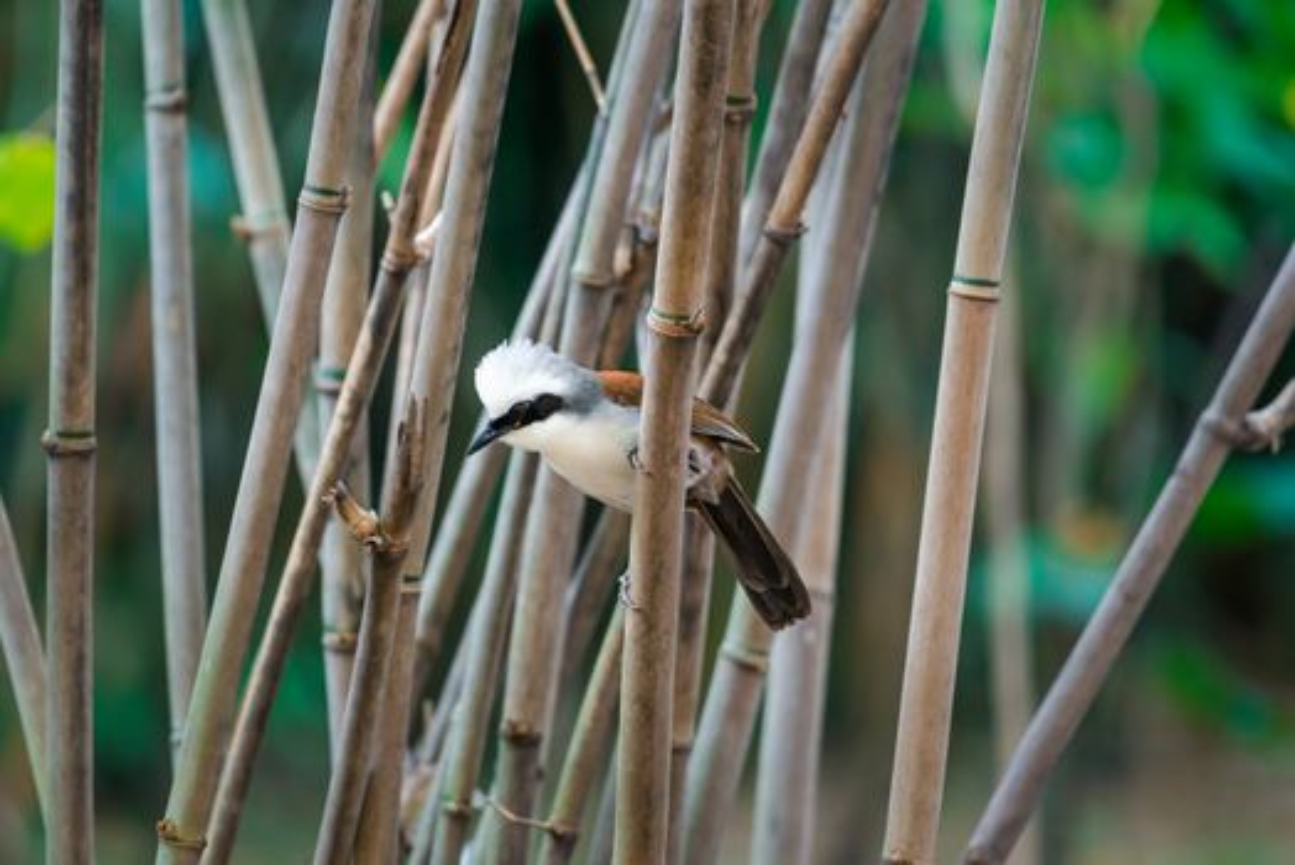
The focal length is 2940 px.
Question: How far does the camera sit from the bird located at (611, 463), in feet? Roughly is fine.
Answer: 6 ft

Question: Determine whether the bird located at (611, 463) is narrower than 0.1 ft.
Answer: no

